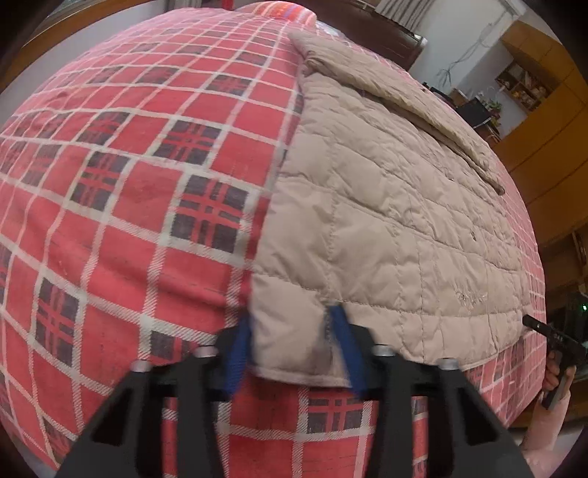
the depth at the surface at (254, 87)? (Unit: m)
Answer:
0.193
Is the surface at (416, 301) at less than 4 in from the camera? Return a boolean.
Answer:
False
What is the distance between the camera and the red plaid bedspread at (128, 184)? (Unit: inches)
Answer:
4.6
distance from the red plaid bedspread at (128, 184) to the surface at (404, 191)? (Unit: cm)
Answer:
21.7
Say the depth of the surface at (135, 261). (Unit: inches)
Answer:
4.0
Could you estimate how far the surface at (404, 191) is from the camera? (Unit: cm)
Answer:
17.8
